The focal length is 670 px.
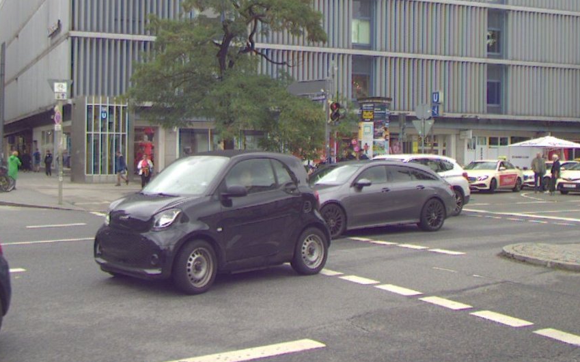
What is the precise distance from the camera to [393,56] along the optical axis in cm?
4853

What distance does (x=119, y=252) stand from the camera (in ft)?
24.6

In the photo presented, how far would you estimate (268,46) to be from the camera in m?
44.3

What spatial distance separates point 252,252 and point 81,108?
29.3 m

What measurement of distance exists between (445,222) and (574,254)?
4.85 m

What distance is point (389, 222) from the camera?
1370 cm

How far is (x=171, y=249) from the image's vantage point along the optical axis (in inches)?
277

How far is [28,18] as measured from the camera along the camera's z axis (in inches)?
2060

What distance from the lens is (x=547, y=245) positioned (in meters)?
10.7

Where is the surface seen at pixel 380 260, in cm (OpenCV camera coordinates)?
(122, 106, 976)

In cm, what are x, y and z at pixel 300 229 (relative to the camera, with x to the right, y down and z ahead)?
(12, 58, 864)

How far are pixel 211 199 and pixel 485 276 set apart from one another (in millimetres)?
3451

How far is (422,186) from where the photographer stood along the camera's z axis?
1427 centimetres

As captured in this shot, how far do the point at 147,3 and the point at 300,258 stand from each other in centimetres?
3618

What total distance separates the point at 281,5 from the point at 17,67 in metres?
40.7

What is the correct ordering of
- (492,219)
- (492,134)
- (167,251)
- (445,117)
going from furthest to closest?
(492,134) > (445,117) > (492,219) > (167,251)

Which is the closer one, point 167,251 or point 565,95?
point 167,251

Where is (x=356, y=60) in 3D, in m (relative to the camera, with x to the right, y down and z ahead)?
(4.61, -8.23, 48.31)

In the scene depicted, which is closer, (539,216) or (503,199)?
(539,216)

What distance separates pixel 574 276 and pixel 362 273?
2422 millimetres

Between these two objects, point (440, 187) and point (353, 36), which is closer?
point (440, 187)

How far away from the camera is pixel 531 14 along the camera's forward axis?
53.9 m

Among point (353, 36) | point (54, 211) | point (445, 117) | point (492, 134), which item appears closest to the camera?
point (54, 211)
